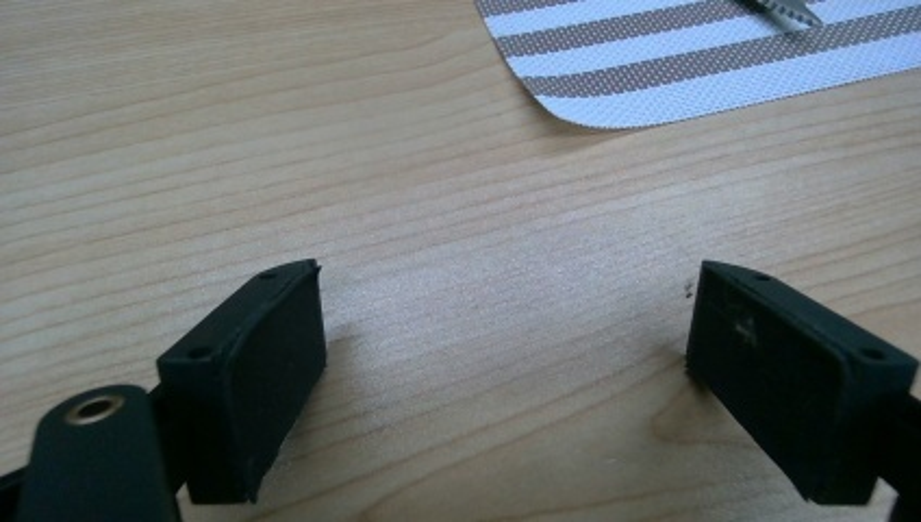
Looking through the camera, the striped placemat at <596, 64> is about 146 mm away.
